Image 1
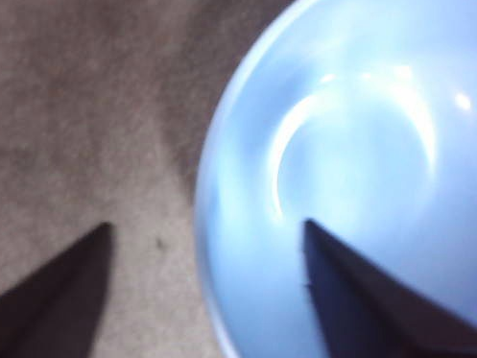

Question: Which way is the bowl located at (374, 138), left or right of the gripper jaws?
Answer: Right

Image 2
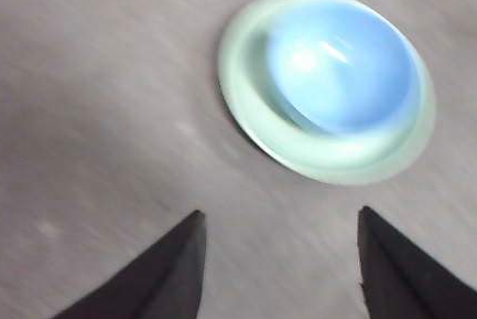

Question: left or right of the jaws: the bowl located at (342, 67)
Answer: Right

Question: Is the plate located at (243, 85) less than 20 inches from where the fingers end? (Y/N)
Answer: Y

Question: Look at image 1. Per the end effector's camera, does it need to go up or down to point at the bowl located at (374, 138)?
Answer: Up

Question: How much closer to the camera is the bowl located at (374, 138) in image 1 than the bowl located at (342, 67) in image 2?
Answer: 13.0 inches

